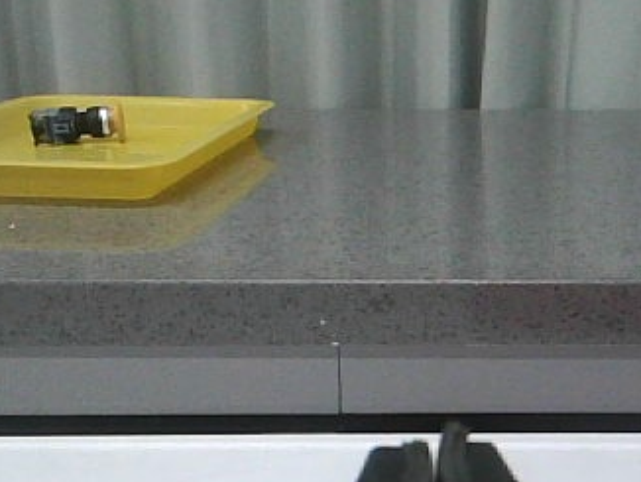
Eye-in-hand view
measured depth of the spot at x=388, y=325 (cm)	54.8
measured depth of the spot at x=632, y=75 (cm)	107.8
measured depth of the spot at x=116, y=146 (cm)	94.6
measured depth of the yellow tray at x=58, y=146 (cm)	94.0
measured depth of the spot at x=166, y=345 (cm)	56.9
